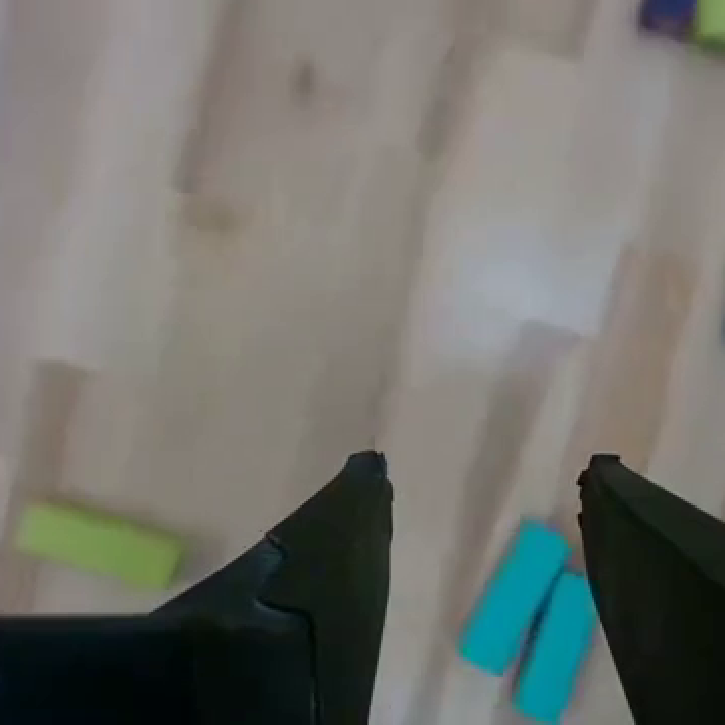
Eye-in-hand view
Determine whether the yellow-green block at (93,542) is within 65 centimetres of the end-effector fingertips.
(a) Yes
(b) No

(a)

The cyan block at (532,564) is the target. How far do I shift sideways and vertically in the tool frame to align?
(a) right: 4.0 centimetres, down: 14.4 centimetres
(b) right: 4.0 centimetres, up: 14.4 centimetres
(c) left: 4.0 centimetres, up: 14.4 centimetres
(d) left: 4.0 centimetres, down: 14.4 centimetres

(a)

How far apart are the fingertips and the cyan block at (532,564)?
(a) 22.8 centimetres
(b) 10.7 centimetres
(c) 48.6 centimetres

(a)

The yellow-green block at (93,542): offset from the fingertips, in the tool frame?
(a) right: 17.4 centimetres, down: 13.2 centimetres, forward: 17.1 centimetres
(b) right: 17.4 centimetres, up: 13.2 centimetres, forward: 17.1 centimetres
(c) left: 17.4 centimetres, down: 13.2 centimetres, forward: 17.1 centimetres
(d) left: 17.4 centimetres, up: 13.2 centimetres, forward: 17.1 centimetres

(c)

